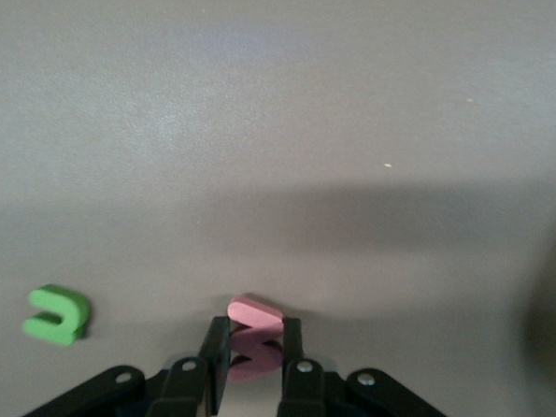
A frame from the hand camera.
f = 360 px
**How far into the scene is the spot at (494, 137), counting from the camera?
[1] 15.5 cm [2] 8.6 cm**
[1] 15.5 cm

**Compute the depth of the spot at (5, 166) in camera coordinates.
[1] 16.5 cm [2] 7.7 cm [3] 76.1 cm [4] 35.5 cm**
[1] 16.5 cm

**camera to the spot at (107, 313) distance pls
[1] 26.1 cm [2] 17.2 cm**
[2] 17.2 cm

**Distance of the spot at (284, 227) from the lens?
[1] 8.3 cm [2] 4.3 cm [3] 16.4 cm**
[3] 16.4 cm

**How far from the camera would you say the spot at (100, 209) is?
[1] 16.6 cm [2] 64.6 cm [3] 8.4 cm [4] 32.8 cm**
[1] 16.6 cm

**depth of the spot at (395, 85)
[1] 8.8 cm [2] 15.4 cm**
[2] 15.4 cm

**How far from the camera would you say the spot at (332, 76) is?
[1] 15.5 cm [2] 7.8 cm [3] 11.0 cm**
[1] 15.5 cm

